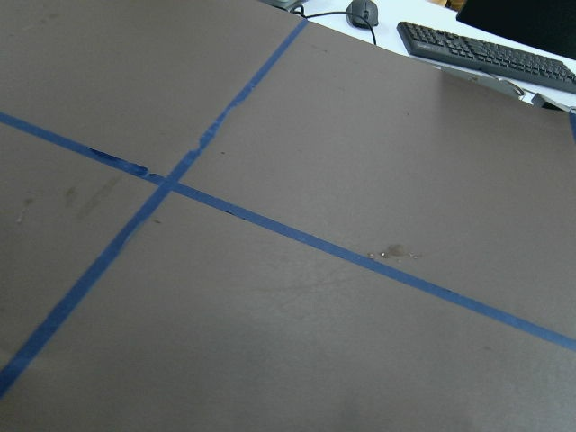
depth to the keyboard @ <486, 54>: 92.6 centimetres.
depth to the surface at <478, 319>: 30.9 centimetres.
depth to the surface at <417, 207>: 37.9 centimetres.
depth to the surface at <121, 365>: 22.7 centimetres.
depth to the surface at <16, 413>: 20.0 centimetres.
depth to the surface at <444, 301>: 31.3 centimetres.
